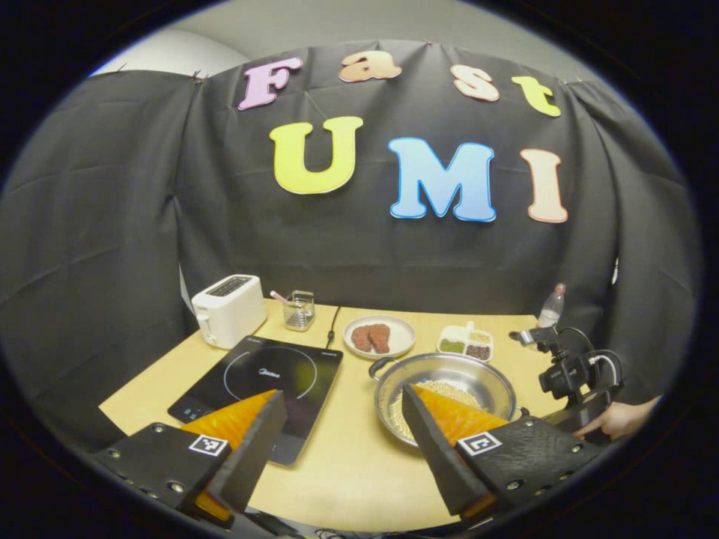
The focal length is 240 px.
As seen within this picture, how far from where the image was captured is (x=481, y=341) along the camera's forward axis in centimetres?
64.0

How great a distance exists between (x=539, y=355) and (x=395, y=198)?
2.535 ft

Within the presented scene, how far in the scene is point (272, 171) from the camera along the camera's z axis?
79.2 cm

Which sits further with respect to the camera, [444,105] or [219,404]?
[444,105]

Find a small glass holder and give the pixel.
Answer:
(299, 311)

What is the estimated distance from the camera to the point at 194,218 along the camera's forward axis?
88.4 cm

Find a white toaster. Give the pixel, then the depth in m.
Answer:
[229, 309], 0.580 m

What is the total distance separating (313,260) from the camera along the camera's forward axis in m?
0.892

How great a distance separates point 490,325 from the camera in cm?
76.4

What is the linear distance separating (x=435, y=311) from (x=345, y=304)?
35.8cm

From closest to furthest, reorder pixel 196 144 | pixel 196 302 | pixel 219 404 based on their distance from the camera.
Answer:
1. pixel 219 404
2. pixel 196 302
3. pixel 196 144

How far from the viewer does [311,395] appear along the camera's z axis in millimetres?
407

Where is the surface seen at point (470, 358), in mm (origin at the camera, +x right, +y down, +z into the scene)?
(270, 237, 492)

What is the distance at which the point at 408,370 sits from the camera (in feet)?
1.600

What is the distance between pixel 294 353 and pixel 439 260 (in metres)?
0.598

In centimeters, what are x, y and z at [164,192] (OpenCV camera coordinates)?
(-88.2, -41.6, 76.7)

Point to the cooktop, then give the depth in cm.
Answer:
[261, 374], 45.1 cm

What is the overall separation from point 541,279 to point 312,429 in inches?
38.62

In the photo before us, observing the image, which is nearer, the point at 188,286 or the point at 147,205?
the point at 147,205

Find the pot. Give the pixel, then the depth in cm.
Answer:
[449, 376], 49.0 cm

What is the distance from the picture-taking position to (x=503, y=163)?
0.673m
